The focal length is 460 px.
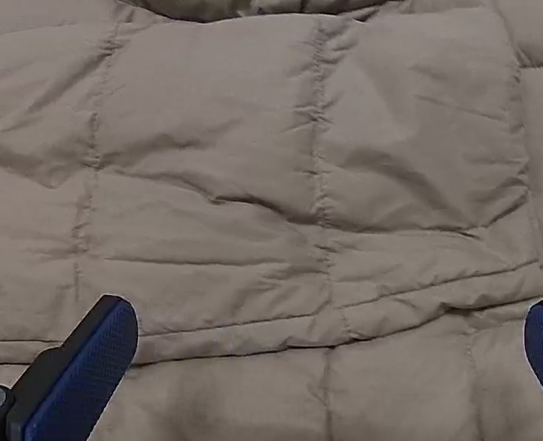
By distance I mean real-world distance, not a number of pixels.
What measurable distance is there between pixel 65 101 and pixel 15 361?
0.385 feet

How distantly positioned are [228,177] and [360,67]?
73mm

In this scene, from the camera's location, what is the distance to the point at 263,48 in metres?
0.20

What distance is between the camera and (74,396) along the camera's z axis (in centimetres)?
8.4

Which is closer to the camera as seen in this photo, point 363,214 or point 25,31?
point 363,214

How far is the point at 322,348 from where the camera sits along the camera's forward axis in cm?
16.7

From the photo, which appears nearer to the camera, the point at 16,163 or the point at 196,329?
the point at 196,329

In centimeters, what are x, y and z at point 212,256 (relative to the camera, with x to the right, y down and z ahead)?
(-2.2, 1.4, 17.2)

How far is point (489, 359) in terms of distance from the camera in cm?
15.6

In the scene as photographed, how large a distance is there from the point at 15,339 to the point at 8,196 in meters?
0.06

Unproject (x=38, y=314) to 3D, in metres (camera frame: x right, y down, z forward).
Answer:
(-0.097, 0.040, 0.173)

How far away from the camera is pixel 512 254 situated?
0.17 meters

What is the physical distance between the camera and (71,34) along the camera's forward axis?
20.7 centimetres

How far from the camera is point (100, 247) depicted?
0.584 feet

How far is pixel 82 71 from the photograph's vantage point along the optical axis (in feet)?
0.66

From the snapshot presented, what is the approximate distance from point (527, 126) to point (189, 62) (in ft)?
0.52

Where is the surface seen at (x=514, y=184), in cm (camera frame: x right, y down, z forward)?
(10.3, -1.4, 17.9)

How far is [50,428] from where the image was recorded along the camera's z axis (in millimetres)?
73

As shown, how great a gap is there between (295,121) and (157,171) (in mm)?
60

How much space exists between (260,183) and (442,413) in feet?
0.36

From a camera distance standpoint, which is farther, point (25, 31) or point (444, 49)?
point (25, 31)
